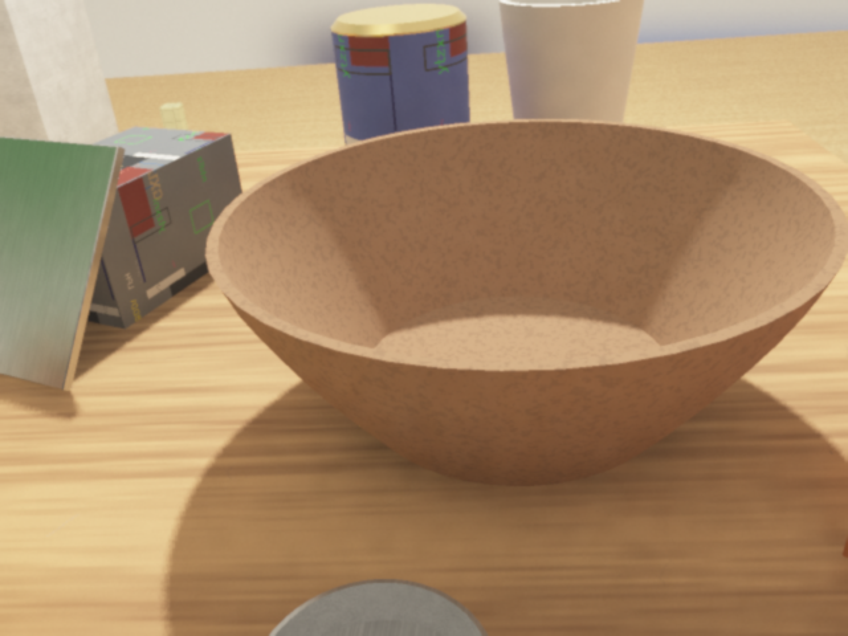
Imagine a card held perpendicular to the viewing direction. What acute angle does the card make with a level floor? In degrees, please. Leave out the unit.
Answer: 60
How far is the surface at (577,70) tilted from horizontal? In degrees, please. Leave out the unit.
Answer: 84
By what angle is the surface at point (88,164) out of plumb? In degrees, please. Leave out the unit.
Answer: 37
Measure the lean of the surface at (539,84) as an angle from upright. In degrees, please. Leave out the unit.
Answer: 6
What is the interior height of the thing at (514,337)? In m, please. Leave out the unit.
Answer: 0.069
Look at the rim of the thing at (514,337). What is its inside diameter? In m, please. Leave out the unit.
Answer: 0.199
